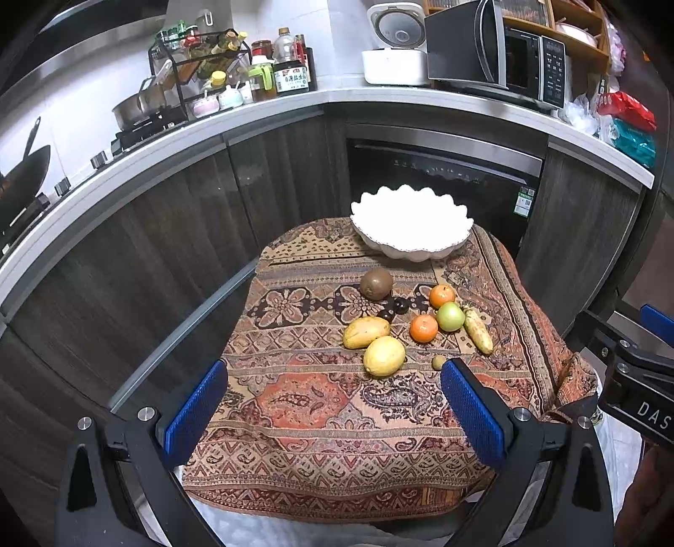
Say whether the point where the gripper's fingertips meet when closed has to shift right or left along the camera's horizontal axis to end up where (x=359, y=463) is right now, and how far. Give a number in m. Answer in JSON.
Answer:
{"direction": "right", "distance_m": 0.033}

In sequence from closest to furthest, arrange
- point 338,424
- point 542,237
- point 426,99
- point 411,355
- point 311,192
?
point 338,424 < point 411,355 < point 426,99 < point 542,237 < point 311,192

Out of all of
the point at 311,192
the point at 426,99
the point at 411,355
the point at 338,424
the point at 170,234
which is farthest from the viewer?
the point at 311,192

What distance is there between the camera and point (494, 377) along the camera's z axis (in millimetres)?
330

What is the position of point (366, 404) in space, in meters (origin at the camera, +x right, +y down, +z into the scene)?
(0.046, 0.166, 0.336)

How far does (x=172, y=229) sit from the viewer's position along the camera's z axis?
0.45 metres

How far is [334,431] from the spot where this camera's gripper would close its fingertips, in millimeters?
243

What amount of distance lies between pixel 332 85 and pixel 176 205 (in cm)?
73.0

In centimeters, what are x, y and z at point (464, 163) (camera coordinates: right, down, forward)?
(35.2, -33.2, 57.9)

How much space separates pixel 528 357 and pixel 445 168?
1.748 feet

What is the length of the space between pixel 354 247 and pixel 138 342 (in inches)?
21.53

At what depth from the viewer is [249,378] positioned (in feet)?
1.25

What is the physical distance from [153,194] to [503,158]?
2.618 ft

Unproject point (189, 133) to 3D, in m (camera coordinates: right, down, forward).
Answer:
(-0.274, -0.291, 0.375)

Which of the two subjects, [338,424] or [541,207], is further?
[541,207]

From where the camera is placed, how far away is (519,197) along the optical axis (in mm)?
534

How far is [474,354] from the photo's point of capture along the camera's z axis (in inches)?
14.25

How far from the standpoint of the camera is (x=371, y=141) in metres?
0.69

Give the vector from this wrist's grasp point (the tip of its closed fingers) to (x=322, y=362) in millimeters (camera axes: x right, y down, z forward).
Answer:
(-17, 86, 265)

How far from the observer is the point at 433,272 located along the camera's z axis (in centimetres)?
51.3

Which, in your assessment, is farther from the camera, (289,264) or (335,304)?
(289,264)

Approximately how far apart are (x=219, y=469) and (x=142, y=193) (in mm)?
468

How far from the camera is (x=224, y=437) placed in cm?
27.9

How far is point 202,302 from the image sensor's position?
22.81 inches

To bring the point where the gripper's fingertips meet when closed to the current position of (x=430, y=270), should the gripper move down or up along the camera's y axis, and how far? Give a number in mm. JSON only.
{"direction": "up", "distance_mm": 68}

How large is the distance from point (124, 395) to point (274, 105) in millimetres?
781

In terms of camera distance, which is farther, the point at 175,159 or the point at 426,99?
the point at 426,99
